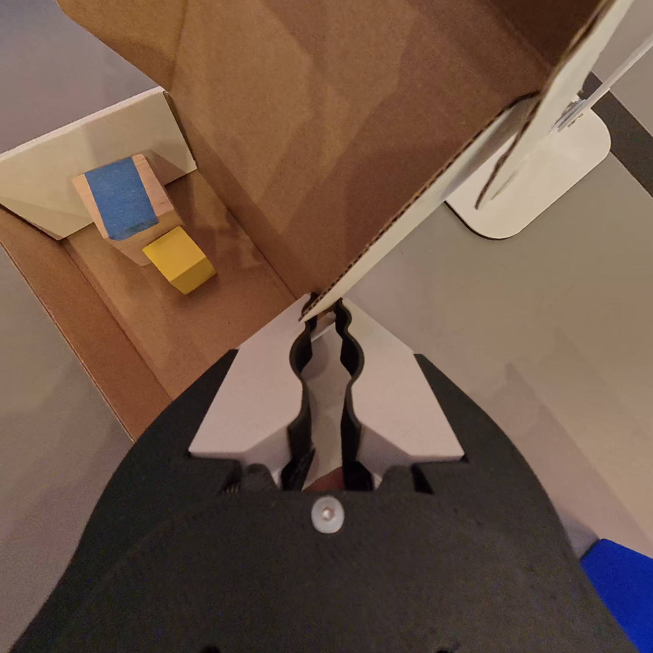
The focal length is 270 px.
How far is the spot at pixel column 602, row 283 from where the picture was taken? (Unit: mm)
Maybe 214 millimeters.
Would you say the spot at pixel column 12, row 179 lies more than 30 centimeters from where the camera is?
no
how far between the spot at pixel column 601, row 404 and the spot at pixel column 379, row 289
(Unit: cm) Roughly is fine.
Roughly 18 centimeters.
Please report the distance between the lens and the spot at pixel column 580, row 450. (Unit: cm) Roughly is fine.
That's 19 centimeters.
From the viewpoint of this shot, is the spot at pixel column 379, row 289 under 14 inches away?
yes
